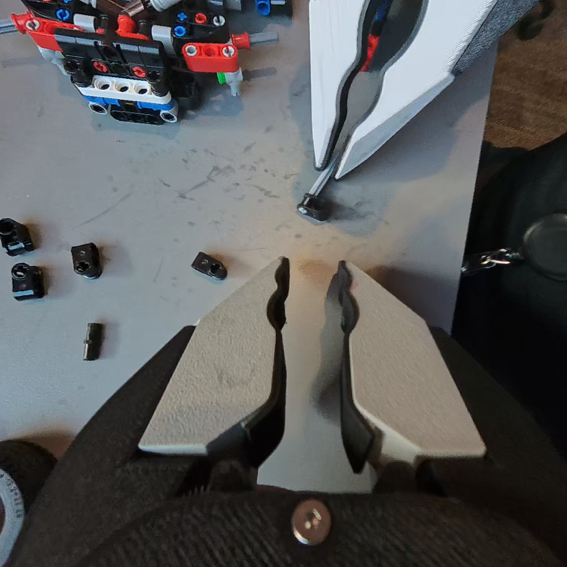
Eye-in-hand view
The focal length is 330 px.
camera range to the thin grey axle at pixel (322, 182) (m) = 0.165
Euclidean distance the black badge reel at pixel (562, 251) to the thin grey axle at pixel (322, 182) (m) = 0.114
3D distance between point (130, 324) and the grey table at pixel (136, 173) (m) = 0.073
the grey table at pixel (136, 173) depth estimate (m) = 0.169
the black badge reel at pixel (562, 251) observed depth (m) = 0.133
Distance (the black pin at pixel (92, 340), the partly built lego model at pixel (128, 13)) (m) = 0.142
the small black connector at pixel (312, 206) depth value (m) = 0.162
